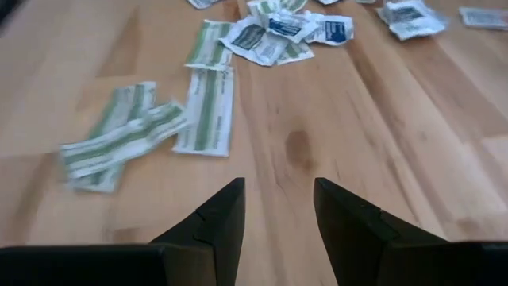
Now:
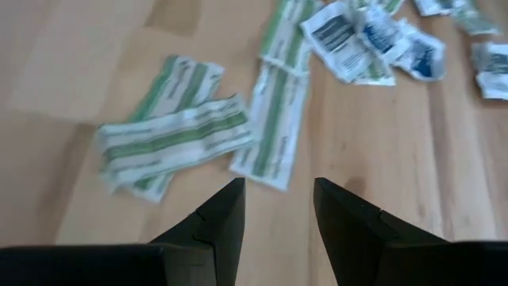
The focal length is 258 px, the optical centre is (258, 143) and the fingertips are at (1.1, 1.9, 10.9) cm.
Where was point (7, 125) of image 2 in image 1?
out of view
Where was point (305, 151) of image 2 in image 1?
[241, 122]
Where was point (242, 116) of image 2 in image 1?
[177, 109]
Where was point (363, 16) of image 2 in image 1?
[270, 18]
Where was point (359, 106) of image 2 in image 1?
[285, 78]
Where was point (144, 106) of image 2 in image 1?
[97, 127]
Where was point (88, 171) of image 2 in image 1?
[54, 182]
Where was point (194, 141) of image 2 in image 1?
[141, 138]
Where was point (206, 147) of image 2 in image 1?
[150, 139]
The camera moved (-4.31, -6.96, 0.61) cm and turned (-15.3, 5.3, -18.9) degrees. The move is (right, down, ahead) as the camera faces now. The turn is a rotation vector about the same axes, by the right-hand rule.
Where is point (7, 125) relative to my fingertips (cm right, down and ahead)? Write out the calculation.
Match in image 1: out of view, so can't triangulate
Depth by eye ~ 12.4 cm
Right of the camera = (x - centre x) * depth / focal length = (7 - 258) * 12.4 / 258 = -12.1 cm
Down from the camera = (y - centre y) * depth / focal length = (125 - 143) * 12.4 / 258 = -0.9 cm
From the fingertips = (right, down, depth) - fingertips = (-12.1, -0.9, 12.4) - (1.1, 1.9, 10.9) = (-13.2, -2.8, 1.5) cm
Between the fingers? no
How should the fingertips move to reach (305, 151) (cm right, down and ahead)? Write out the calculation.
Match in image 1: (241, 122)
Lens distortion: small
With the camera's turn undone = (241, 122) rotated by (15.3, -5.3, 18.9) degrees = (235, 41)
Disparity in y = 41 - 151 = -110 px
Pixels from centre = 41 - 143 = -102 px
Depth = (focal length * move down - pixels from centre * move ahead) / disparity = (258 * (-6.96) - (-102) * 0.61) / (-110) = (-1795.68 - (-62.22)) / (-110) = -1733.46 / (-110) = 15.8 cm
Right of the camera = (x - centre x) * depth / focal length = (305 - 258) * 15.8 / 258 = 2.9 cm
Down from the camera = (y - centre y) * depth / focal length = (151 - 143) * 15.8 / 258 = 0.5 cm
From the fingertips = (right, down, depth) - fingertips = (2.9, 0.5, 15.8) - (1.1, 1.9, 10.9) = (1.8, -1.4, 4.9) cm
Between the fingers? no
